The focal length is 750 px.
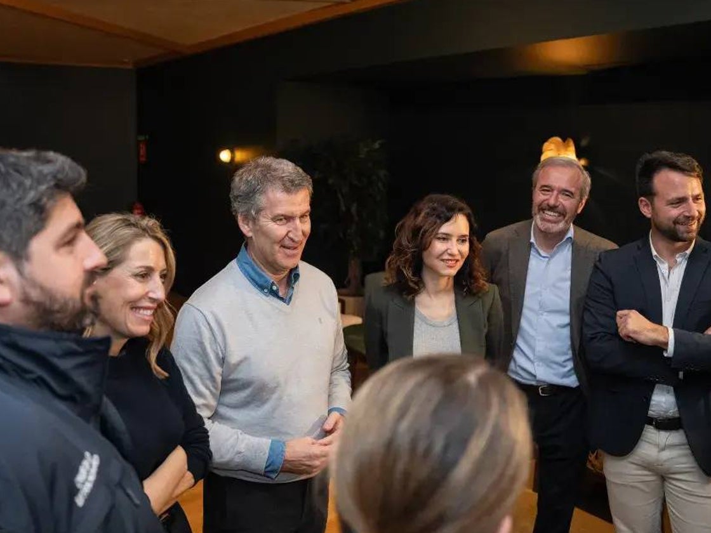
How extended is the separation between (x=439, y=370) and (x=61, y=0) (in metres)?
6.86

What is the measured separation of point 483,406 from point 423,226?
1.86m

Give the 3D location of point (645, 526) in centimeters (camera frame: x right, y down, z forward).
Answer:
(101, 91, 263)

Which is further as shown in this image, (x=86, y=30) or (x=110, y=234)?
(x=86, y=30)

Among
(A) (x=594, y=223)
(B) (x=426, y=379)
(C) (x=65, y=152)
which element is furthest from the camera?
(C) (x=65, y=152)

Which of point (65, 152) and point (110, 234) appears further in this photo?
point (65, 152)

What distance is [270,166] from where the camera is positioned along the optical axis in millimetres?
2205

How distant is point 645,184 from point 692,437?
873mm

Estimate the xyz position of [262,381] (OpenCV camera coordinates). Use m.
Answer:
(-0.26, 0.32, 2.12)

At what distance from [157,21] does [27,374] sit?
7.08 meters

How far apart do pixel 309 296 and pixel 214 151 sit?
733 cm

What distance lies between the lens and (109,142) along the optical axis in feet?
35.9

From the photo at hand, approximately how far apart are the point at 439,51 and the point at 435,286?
375cm

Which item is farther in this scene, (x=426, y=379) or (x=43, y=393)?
(x=43, y=393)

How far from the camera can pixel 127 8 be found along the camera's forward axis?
6926 millimetres

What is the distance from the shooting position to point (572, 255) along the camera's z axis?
288 centimetres

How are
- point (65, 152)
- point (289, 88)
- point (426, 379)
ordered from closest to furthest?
point (426, 379)
point (289, 88)
point (65, 152)

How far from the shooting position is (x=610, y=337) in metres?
2.58

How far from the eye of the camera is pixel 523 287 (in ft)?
9.57

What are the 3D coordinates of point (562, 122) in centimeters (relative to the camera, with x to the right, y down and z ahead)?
(186, -130, 680)

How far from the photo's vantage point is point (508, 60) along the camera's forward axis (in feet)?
19.7

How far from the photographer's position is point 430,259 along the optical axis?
8.87 feet

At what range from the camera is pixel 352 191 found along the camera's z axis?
24.1ft
